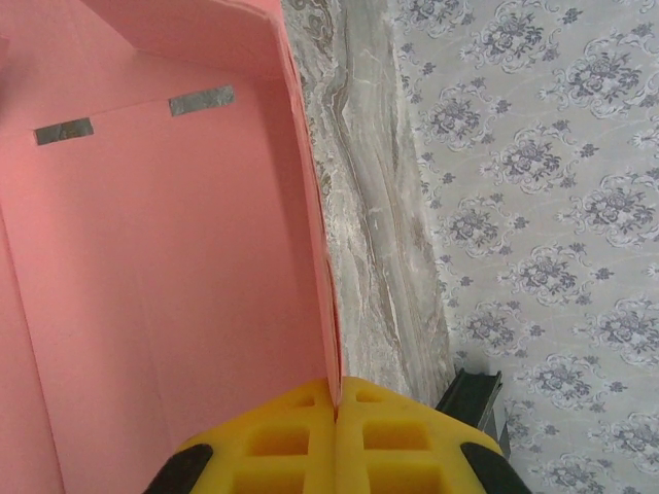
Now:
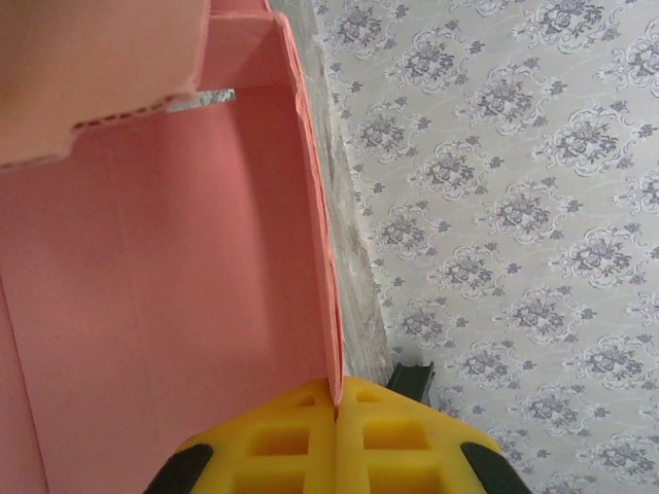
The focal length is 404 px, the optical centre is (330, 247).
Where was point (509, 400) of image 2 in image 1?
[590, 424]
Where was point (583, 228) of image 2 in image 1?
out of view
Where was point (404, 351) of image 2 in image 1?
[468, 356]
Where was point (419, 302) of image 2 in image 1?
[488, 304]
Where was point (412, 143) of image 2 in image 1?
[488, 129]
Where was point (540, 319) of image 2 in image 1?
[634, 335]
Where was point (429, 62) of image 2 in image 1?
[513, 37]
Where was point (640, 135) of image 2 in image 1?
out of view
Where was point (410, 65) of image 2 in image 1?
[490, 41]
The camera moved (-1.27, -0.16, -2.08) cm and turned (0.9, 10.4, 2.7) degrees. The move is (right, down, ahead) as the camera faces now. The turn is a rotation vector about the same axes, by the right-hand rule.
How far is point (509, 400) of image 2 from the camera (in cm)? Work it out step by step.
Match in image 1: (590, 424)
Lens distortion: small
Without the rotation = (590, 424) rotated by (-0.9, -10.4, -2.7) degrees = (505, 405)
Shift in y = 405 - 400 = 5 px, too small to triangulate
Depth ~ 47.0 cm
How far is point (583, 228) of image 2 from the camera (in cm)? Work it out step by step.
Match in image 1: out of view, so can't triangulate
Depth ~ 40.1 cm
